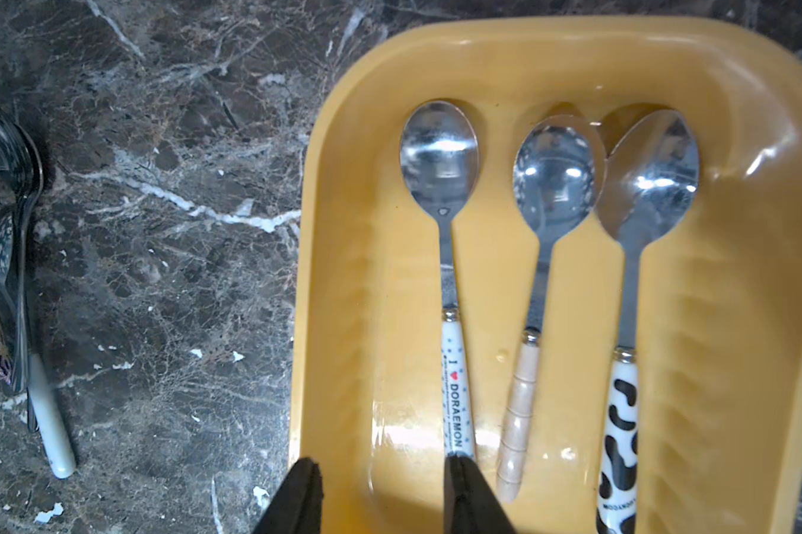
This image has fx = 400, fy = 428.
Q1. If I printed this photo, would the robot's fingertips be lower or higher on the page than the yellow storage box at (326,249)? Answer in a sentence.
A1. The robot's fingertips are lower in the photo.

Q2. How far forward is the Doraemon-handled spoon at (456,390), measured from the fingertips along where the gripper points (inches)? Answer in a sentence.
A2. Counting only the direction the gripper points, the Doraemon-handled spoon at (456,390) is ahead of the jaw tips by 3.3 inches.

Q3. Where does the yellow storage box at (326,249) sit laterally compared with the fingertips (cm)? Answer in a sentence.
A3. The lateral shift required before the jaws line up with the yellow storage box at (326,249) is 2.2 centimetres to the left.

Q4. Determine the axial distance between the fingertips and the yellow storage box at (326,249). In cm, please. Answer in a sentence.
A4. The forward distance from the fingertips along the gripper's axis to the yellow storage box at (326,249) is 8.2 centimetres.

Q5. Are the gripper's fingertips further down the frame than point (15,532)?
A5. No.

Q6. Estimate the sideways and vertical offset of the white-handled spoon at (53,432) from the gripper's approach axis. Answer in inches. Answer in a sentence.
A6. In gripper coordinates, pointing the fingers straight at the white-handled spoon at (53,432) calls for a shift of 9.0 inches to the left and 5.7 inches down.

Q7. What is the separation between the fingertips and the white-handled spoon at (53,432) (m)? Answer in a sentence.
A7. The white-handled spoon at (53,432) is located 0.299 metres from the end effector's fingertips.

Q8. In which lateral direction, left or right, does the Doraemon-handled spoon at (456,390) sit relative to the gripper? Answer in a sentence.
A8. Relative to my fingers, the Doraemon-handled spoon at (456,390) is on my right.

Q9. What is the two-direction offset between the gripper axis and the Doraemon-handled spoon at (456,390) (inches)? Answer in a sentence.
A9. To center the Doraemon-handled spoon at (456,390) on the tool axis, the gripper moves 1.5 inches to the right and 2.3 inches down.

